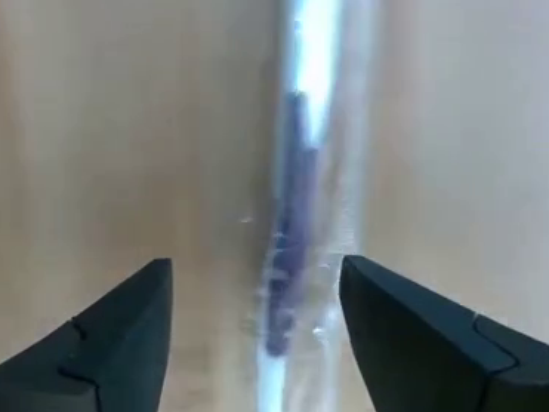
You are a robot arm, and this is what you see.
<question>distance from camera to the wrapped toothbrush at (290, 220)?</question>
<answer>Roughly 11.0 cm.</answer>
<question>The surface at (447, 123) — depth?</question>
<answer>Roughly 11.0 cm.</answer>
<question>Give me the depth of the surface at (68, 187).</question>
<answer>Roughly 10.2 cm.</answer>
<question>Is it the surface at (82, 329) or the surface at (12, 82) that's closer to the camera?</question>
<answer>The surface at (82, 329).</answer>
